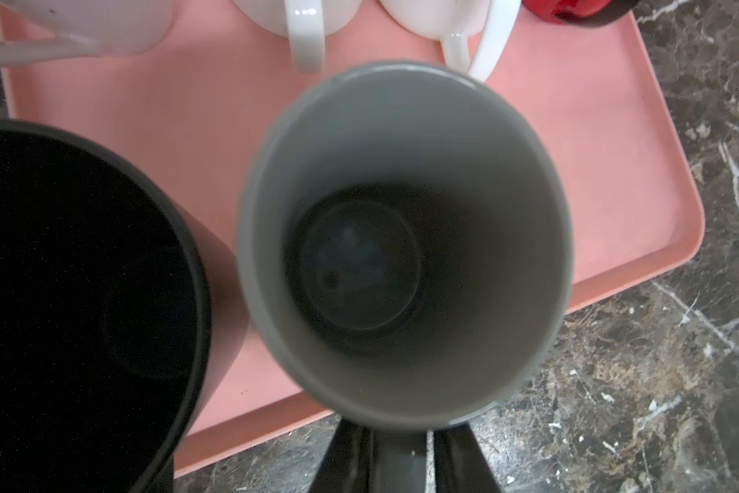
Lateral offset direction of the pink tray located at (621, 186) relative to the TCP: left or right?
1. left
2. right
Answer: 2
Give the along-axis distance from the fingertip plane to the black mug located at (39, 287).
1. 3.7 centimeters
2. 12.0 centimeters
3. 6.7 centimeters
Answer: 1
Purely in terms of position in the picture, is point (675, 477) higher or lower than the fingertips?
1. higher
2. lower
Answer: 2
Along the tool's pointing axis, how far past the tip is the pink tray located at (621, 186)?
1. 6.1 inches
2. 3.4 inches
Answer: 1
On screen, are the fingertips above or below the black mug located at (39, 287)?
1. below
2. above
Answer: 1
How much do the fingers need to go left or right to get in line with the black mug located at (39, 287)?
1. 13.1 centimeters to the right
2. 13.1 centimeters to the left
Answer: 2
